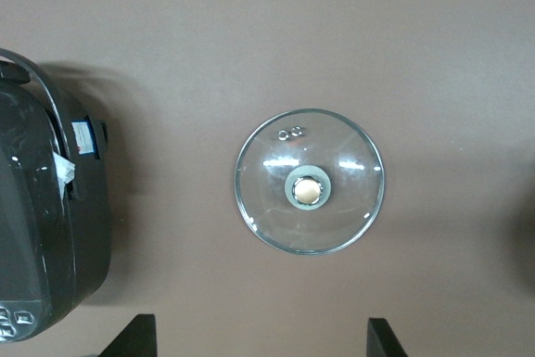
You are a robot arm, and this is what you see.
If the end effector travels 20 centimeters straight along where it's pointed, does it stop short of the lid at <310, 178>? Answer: yep
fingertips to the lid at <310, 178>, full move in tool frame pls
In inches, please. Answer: 1.8 inches right; 2.5 inches up; 14.5 inches forward
